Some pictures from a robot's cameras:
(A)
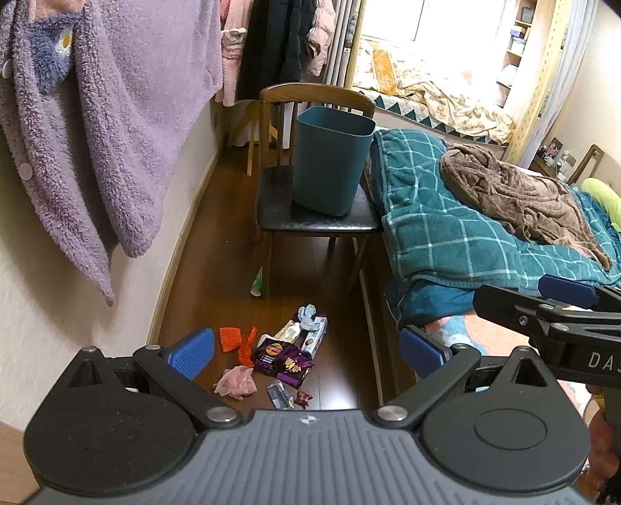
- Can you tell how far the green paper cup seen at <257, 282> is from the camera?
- 1.230 m.
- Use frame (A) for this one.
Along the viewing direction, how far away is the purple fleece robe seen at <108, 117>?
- 0.324 m.
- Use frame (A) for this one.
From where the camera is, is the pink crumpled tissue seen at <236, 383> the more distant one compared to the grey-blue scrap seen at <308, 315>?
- Nope.
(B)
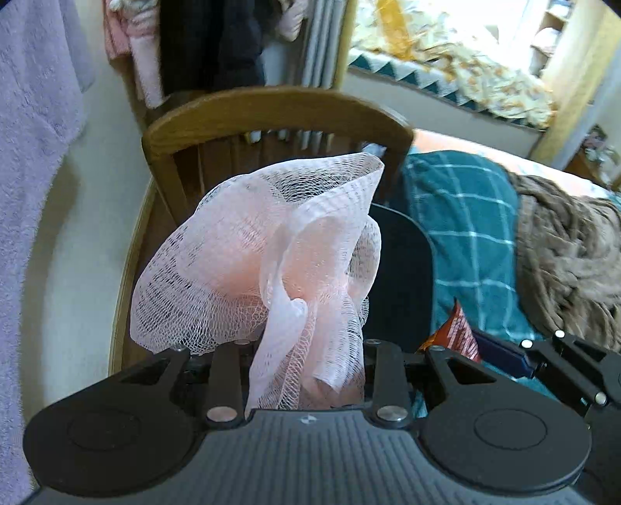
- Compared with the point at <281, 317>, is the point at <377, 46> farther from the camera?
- Yep.
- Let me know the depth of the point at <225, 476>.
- 0.043 m.
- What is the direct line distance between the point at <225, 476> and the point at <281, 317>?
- 0.064 m.
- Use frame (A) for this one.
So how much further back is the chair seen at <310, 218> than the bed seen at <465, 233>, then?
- 0.188 m.
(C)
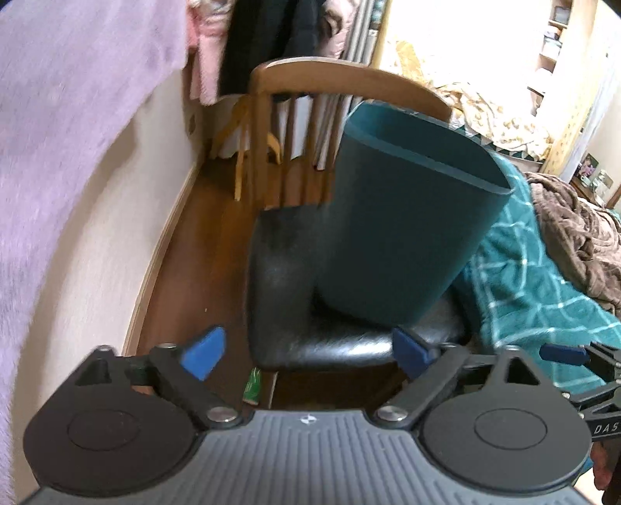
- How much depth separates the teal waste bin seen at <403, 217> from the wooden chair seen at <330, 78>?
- 0.194 m.
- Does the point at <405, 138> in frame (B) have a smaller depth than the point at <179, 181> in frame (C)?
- Yep.
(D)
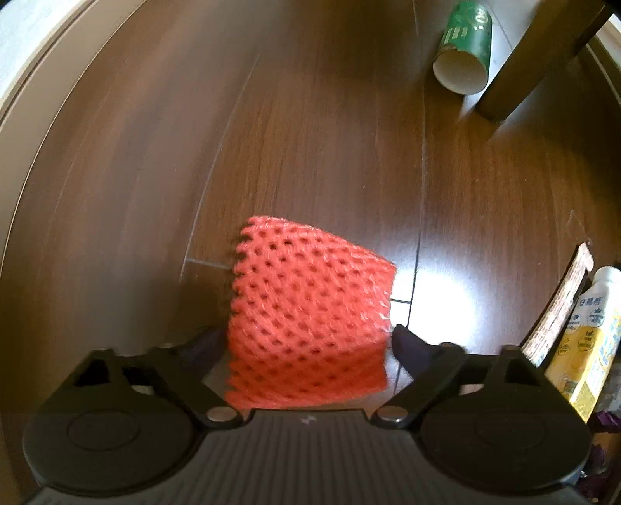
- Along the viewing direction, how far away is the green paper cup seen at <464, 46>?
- 0.170 m.
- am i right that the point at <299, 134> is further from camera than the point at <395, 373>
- Yep.
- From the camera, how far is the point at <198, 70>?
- 0.201 m.
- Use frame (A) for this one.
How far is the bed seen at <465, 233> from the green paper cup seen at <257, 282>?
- 0.844 m.
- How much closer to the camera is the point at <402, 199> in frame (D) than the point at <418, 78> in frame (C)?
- 1.196 m.
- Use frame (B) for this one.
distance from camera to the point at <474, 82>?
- 1.165 m.
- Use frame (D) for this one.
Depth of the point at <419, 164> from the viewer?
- 0.195 m.
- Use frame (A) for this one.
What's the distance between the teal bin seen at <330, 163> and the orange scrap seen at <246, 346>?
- 0.703 m.
